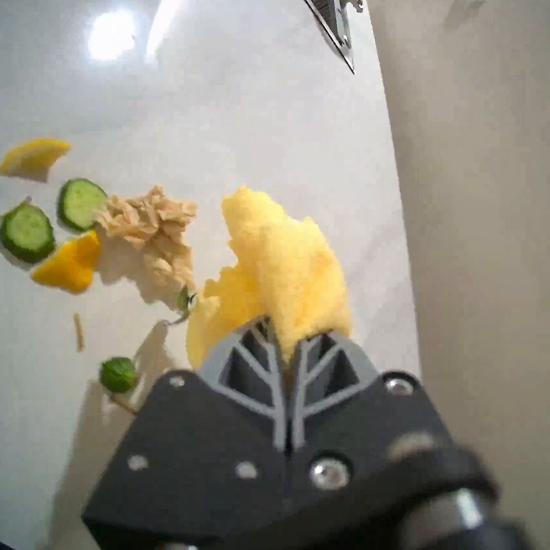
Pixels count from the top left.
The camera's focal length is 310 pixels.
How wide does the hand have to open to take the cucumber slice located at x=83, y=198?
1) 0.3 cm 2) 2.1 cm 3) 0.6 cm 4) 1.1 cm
2
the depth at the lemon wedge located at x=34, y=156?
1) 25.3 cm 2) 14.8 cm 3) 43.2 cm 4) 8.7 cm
2
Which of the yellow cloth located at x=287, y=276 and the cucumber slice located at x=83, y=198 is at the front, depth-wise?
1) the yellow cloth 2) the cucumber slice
1
